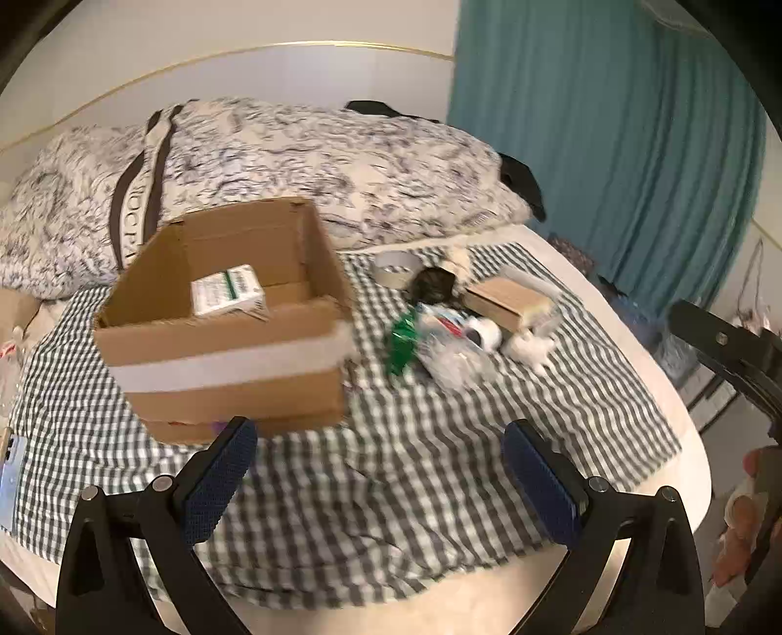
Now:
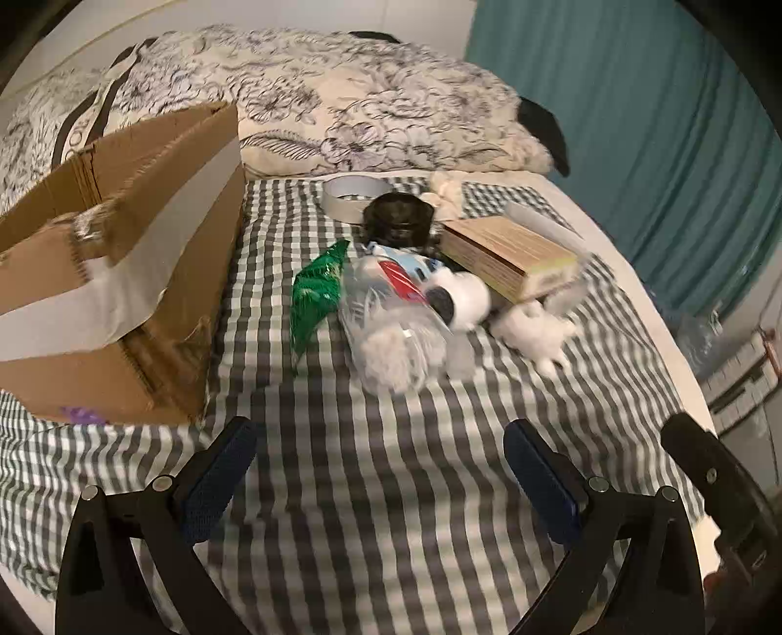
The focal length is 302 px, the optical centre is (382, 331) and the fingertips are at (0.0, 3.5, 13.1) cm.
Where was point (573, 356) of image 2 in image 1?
[555, 361]
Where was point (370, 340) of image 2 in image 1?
[438, 363]
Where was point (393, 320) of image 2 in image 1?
[450, 350]
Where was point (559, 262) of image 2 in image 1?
[539, 304]
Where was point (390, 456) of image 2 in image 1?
[459, 427]
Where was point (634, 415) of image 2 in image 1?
[603, 392]
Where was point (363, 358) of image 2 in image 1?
[437, 373]
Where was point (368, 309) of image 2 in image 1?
[431, 346]
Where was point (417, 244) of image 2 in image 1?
[445, 301]
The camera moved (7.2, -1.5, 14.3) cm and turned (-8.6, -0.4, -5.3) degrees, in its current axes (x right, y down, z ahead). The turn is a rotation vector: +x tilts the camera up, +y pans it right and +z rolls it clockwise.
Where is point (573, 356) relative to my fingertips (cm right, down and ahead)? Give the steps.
Same point in image 1: (555, 361)
Lens distortion: too large to triangulate
Estimated depth ≈ 24.3 cm
Right of the camera ≈ 18.0 cm
Down from the camera ≈ 2.4 cm
Offset = (right, down, depth) − fingertips = (18.0, 2.4, 24.3) − (0.0, 3.5, 13.1) = (18.0, -1.1, 11.2) cm
Is that point where the fingertips would close? no
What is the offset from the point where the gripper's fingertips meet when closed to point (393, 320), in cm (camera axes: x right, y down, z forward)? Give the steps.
Same point in image 1: (450, 350)
Lens distortion: small
With the camera's turn undone = (450, 350) rotated by (8.6, 0.4, 5.3) degrees = (452, 311)
Parallax in x = 452 − 393 = 59 px
Pixels from centre = 452 − 382 = 70 px
Depth = (focal length × move right − pixels from centre × move ahead) / parallax = (302 × 7.2 − 70 × 14.3) / 59 = (2174.4 − 1001) / 59 = 1173.4 / 59 = 19.9 cm
Right of the camera = (x − centre x) × depth / focal length = (393 − 382) × 19.9 / 302 = 0.7 cm
Down from the camera = (y − centre y) × depth / focal length = (320 − 331) × 19.9 / 302 = -0.7 cm
Offset = (right, down, depth) − fingertips = (0.7, -0.7, 19.9) − (0.0, 3.5, 13.1) = (0.7, -4.2, 6.8) cm
Is that point where the fingertips would close? no
